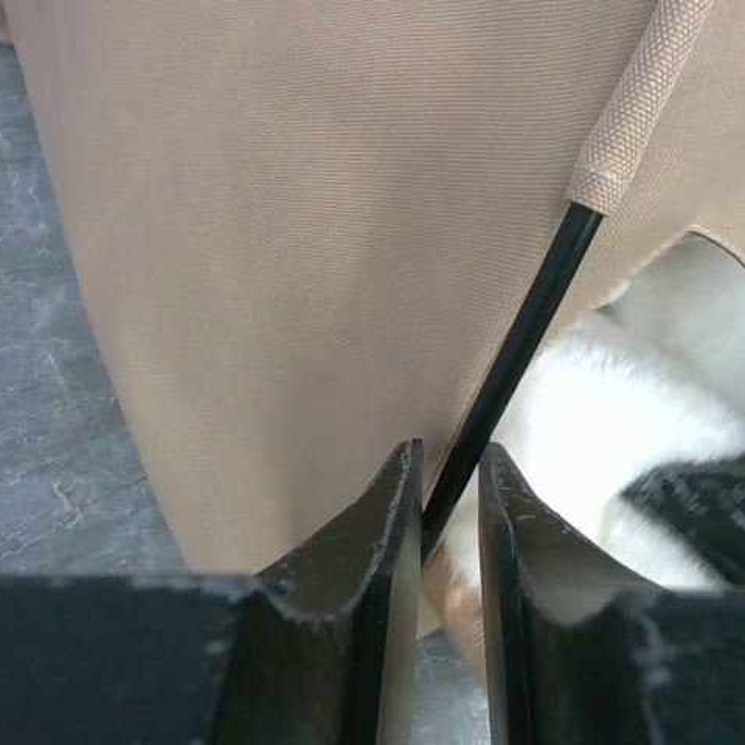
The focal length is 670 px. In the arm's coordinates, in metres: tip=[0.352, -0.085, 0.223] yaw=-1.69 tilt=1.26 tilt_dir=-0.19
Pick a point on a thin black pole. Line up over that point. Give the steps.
Thin black pole: at (573, 236)
Going straight down, the gripper lands at: (451, 457)
Offset right in the picture ~ 0.006 m
Offset up in the picture ~ 0.023 m
Picture right, in the arm's axes = (cos(yaw), sin(yaw)) = (cos(-1.69), sin(-1.69)) = (-0.119, -0.993)
Picture up, in the arm's axes = (-sin(yaw), cos(yaw)) = (0.993, -0.119)
Move = offset right * picture right + offset up * picture up = 0.006 * (-0.119, -0.993) + 0.023 * (0.993, -0.119) = (0.022, -0.009) m
Target = tip + move = (0.352, -0.085) + (0.022, -0.009) = (0.374, -0.094) m
Distance to move = sqrt(0.022**2 + (-0.009)**2) = 0.024 m
Lined up before the move (within 0.02 m)? 0.024 >= 0.02, so no
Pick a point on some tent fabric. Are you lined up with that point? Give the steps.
Tent fabric: at (314, 154)
Going straight down, the gripper lands at: (451, 457)
Offset right in the picture ~ -0.036 m
Offset up in the picture ~ 0.058 m
Picture right, in the arm's axes = (cos(yaw), sin(yaw)) = (cos(-1.69), sin(-1.69)) = (-0.119, -0.993)
Picture up, in the arm's axes = (-sin(yaw), cos(yaw)) = (0.993, -0.119)
Move = offset right * picture right + offset up * picture up = -0.036 * (-0.119, -0.993) + 0.058 * (0.993, -0.119) = (0.062, 0.029) m
Target = tip + move = (0.352, -0.085) + (0.062, 0.029) = (0.414, -0.056) m
Distance to move = sqrt(0.062**2 + 0.029**2) = 0.068 m
Lined up (within 0.02 m)? 0.068 >= 0.02, so no
